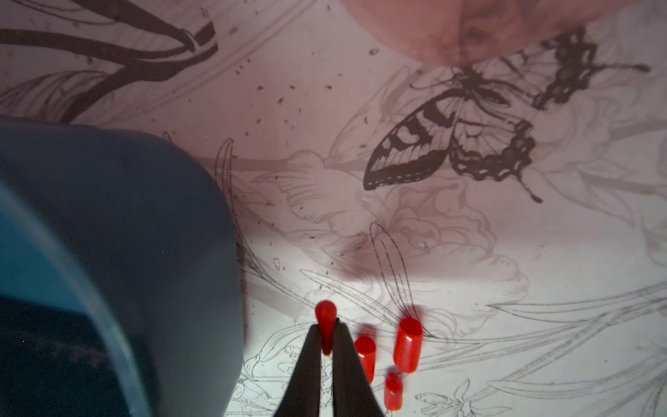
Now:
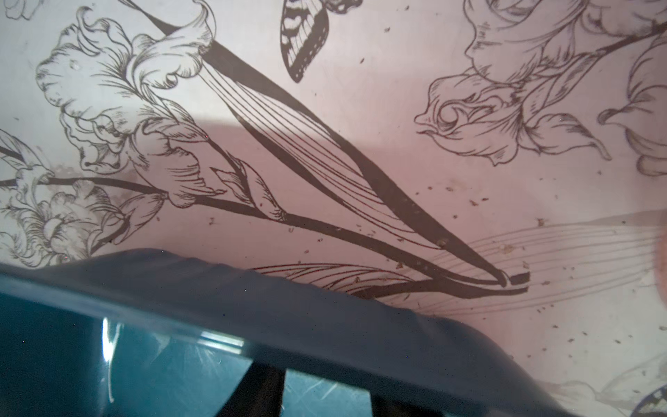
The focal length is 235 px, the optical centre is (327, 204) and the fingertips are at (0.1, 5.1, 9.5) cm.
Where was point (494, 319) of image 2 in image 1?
[198, 98]
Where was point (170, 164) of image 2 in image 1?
out of view
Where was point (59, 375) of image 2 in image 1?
out of view
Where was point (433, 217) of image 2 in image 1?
out of view
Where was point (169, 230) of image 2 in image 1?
out of view
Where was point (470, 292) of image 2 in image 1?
[165, 71]
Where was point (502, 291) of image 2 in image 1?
[193, 58]
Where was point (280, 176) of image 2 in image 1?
out of view
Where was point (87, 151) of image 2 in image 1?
out of view
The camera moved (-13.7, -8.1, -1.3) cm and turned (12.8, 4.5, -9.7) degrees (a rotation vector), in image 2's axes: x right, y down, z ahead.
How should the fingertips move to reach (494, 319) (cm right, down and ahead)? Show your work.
In image 1: (198, 98)
Lens distortion: small
With the camera's turn undone = (198, 98) rotated by (-12.8, -4.5, 9.7) degrees = (200, 133)
Disparity in x = 200 − 494 = -294 px
Pixels from centre = 200 − 327 = -127 px
Depth = (focal length × move right − pixels from centre × move ahead) ÷ disparity = (235 × (-13.7) − (-127) × (-1.3)) ÷ (-294) = (-3219.5 − 165.1) ÷ (-294) = -3384.6 ÷ (-294) = 11.5 cm
Right of the camera ≈ 8.2 cm
Down from the camera ≈ 5.3 cm
From the fingertips = (right, down, depth) − fingertips = (8.2, 5.3, 11.5) − (0.1, 5.1, 9.5) = (8.1, 0.2, 2.0) cm
Would closing now pinch that exact spot? no
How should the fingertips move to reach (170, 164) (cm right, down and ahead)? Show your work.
In image 1: out of view, so can't triangulate
Depth by eye ≈ 12.7 cm
Right of the camera ≈ -8.5 cm
Down from the camera ≈ -2.0 cm
From the fingertips = (right, down, depth) − fingertips = (-8.5, -2.0, 12.7) − (0.1, 5.1, 9.5) = (-8.6, -7.1, 3.2) cm
Would closing now pinch that exact spot? no
